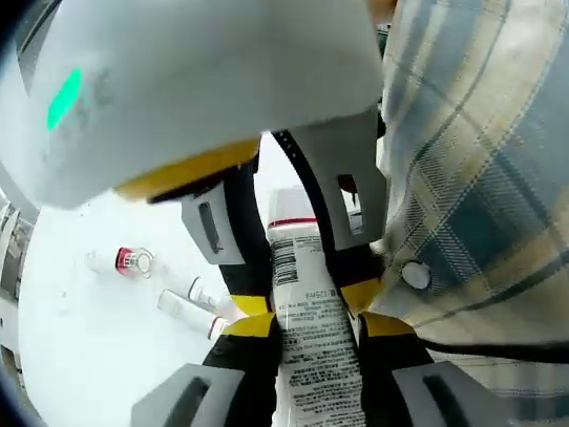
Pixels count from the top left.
- camera to the spot at (175, 362) distance pls
A: 340 millimetres B: 580 millimetres C: 199 millimetres
- C
- I'd like to know the distance between the spot at (187, 328) and the spot at (349, 158).
A: 258 millimetres B: 122 millimetres
- A
- Less than 230 millimetres from the camera: is that where the spot at (325, 305) is?
A: No B: Yes
- B
- How far is the spot at (325, 305) to the spot at (175, 362)?
A: 40 millimetres B: 71 millimetres C: 226 millimetres D: 127 millimetres
- C
- Estimate, in the real 3D scene, the distance from the spot at (300, 156) to the spot at (366, 132).
A: 43 millimetres B: 27 millimetres C: 10 millimetres D: 16 millimetres
- B
- What depth would a depth sensor at the camera report for the spot at (349, 158)?
A: 156 millimetres B: 78 millimetres C: 309 millimetres D: 40 millimetres
- B
